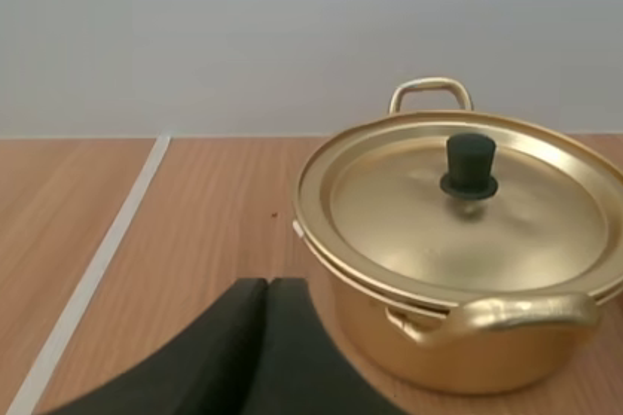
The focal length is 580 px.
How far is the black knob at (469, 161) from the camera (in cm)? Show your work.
Actual span ≈ 3.2 cm
Edge pixels: (469, 133), (469, 200)
Span in the image = 200 - 133 = 67 px
Distance from the camera = focal length * actual span / span in the image = 580 * 3.2 / 67 = 27.7 cm
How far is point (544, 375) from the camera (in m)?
0.267
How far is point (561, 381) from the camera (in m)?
0.275
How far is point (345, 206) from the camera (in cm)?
28.8
